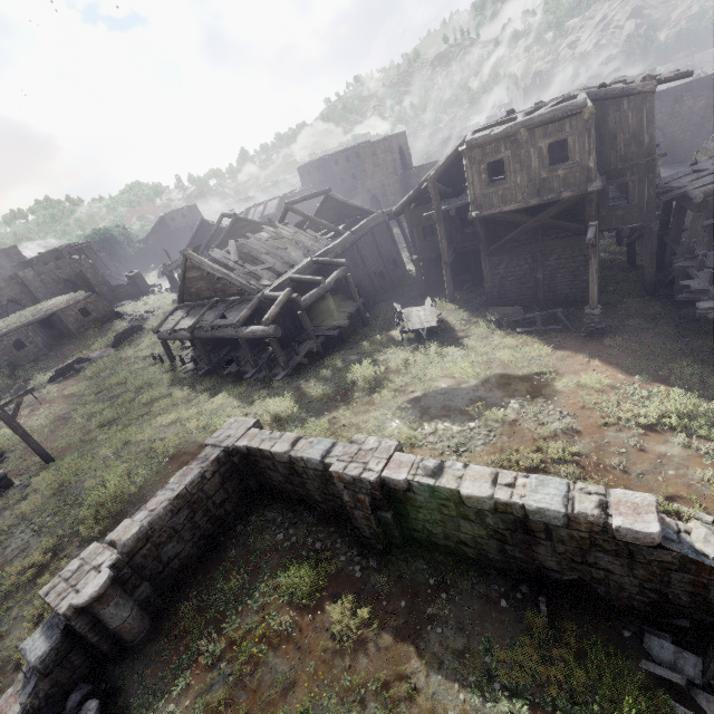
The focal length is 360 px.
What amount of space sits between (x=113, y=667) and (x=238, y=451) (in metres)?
5.23

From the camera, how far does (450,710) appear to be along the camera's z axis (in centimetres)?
601

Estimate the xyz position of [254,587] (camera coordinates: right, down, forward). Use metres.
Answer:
(-2.50, 5.65, 8.75)

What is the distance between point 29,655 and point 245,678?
4354mm

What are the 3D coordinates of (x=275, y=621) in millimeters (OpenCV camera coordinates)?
(-1825, 5897, 7945)

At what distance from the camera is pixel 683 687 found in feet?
18.1

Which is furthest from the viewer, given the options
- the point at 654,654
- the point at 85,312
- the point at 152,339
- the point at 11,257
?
the point at 11,257

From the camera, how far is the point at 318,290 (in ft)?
64.4

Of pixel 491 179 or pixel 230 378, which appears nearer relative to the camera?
pixel 230 378

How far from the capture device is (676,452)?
9.44m

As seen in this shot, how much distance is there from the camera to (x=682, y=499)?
27.2 feet

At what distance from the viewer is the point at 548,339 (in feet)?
52.7

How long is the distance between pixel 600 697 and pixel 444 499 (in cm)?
359

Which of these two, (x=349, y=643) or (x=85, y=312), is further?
(x=85, y=312)

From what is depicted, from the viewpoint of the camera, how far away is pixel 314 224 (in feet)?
106

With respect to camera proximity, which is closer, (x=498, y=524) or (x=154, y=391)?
(x=498, y=524)

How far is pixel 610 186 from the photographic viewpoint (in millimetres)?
22750

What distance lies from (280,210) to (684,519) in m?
64.5

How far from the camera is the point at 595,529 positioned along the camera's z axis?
19.3 feet

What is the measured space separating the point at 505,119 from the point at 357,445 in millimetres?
16273

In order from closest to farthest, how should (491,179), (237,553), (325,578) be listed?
(325,578), (237,553), (491,179)

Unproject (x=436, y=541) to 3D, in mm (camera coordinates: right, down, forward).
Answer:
(1849, 4279, 8273)

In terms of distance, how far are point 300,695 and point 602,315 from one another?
59.3 ft
